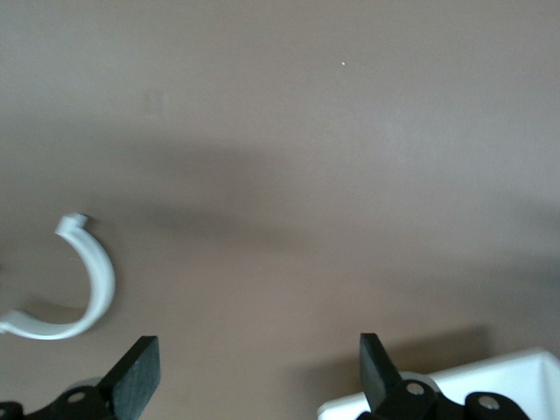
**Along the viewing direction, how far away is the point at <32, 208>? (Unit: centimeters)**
around 41.9 cm

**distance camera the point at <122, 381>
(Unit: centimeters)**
around 11.5 cm

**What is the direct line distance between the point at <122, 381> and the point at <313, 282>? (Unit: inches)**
around 13.0 in

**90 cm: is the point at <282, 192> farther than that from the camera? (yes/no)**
no

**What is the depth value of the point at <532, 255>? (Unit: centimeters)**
around 41.2 cm

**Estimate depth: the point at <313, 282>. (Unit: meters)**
around 0.429 m

